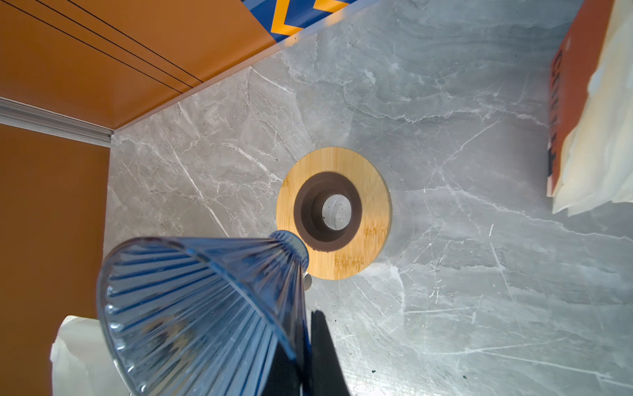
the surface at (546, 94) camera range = 9.1 inches
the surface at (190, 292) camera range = 4.4 inches
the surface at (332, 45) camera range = 13.4 inches
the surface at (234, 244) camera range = 3.2 inches
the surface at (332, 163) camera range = 7.5 inches
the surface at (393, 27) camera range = 11.9 inches
